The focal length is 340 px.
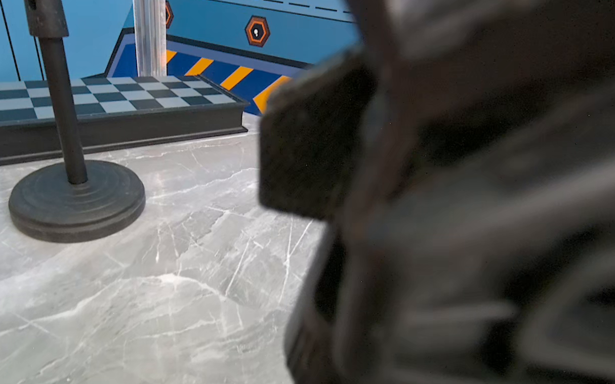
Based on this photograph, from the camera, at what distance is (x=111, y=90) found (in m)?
0.435

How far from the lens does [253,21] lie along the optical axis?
0.611 meters

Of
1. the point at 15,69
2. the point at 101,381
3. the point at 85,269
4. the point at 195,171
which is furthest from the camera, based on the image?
the point at 15,69

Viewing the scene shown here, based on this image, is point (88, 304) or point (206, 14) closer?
point (88, 304)

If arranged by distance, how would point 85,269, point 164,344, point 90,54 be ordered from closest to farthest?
point 164,344, point 85,269, point 90,54

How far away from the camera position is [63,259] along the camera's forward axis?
225mm

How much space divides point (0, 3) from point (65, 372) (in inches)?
18.69

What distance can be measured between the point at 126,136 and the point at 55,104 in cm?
14.7

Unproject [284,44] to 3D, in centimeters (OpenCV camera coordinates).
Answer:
(-4.6, -23.4, 61.3)

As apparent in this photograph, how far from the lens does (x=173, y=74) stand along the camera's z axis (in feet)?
2.245

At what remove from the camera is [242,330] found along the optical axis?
0.214m

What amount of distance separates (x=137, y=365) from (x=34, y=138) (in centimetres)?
28.3

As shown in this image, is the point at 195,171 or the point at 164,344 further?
the point at 195,171

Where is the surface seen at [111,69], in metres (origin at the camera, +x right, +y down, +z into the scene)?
(-0.364, -0.212, 0.597)

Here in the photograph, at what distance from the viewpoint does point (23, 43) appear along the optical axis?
0.430m

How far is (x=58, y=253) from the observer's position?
229mm

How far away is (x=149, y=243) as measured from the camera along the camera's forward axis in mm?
263

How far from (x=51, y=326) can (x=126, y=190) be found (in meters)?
0.130

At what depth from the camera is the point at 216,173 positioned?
0.386 metres

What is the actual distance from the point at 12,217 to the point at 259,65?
0.482m

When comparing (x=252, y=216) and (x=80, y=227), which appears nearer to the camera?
(x=80, y=227)

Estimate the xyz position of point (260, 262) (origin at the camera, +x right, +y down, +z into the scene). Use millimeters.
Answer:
(-40, 55, 274)

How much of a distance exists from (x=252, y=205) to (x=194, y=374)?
0.606 ft
